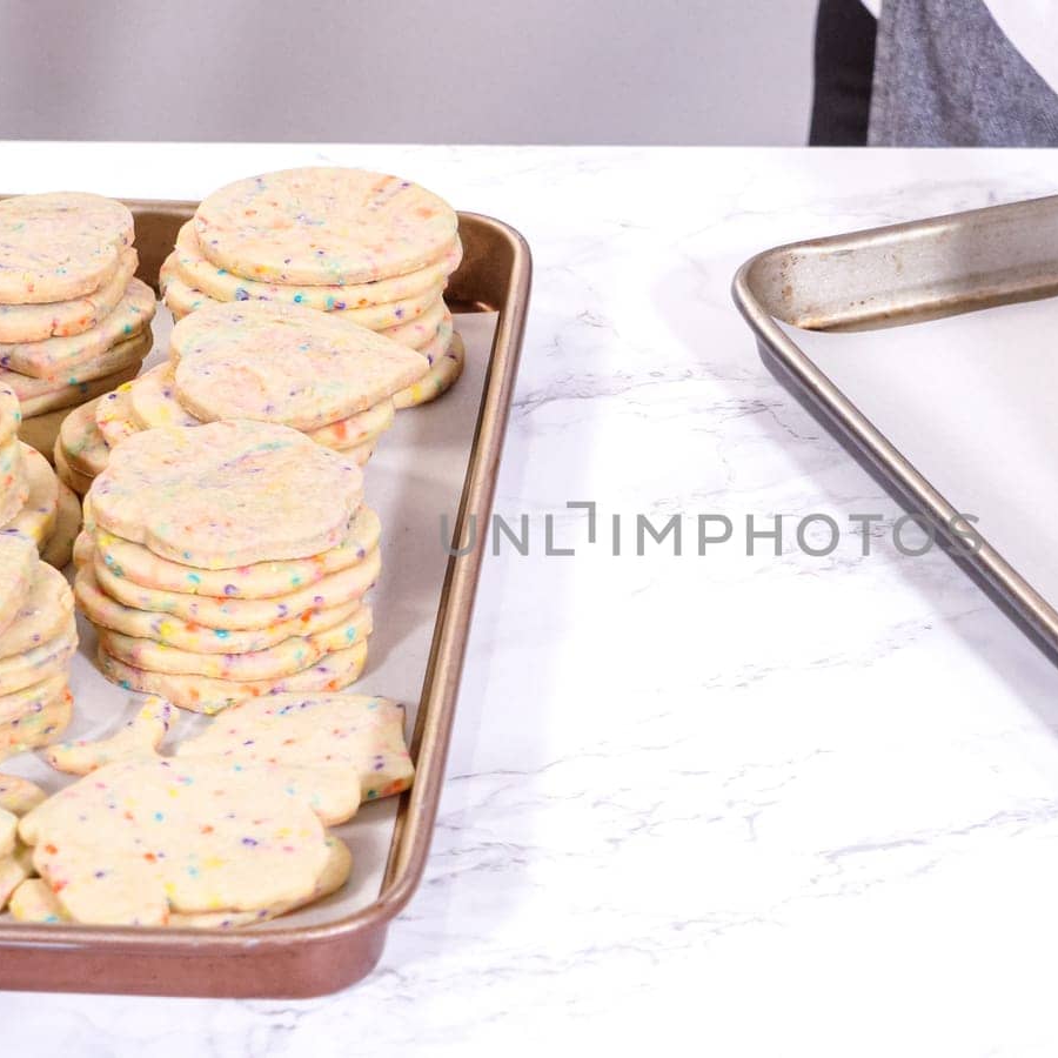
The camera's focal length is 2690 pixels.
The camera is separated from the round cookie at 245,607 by 75 cm.
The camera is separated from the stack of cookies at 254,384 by 81 cm.
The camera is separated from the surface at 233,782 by 70 cm.
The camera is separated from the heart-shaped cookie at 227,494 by 76 cm.
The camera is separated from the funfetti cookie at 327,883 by 68 cm.
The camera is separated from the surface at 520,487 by 87 cm.
